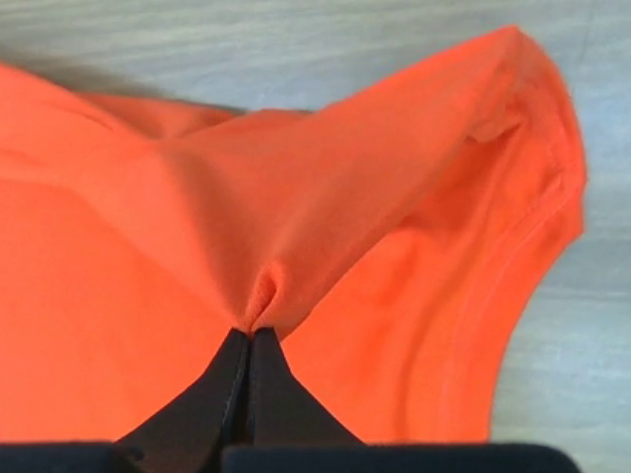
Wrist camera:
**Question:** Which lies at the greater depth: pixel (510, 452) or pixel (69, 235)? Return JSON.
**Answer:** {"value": "pixel (69, 235)"}

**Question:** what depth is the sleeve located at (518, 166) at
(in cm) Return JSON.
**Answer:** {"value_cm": 27.9}

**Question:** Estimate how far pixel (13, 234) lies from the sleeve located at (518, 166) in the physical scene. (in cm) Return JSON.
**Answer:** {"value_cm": 27.4}

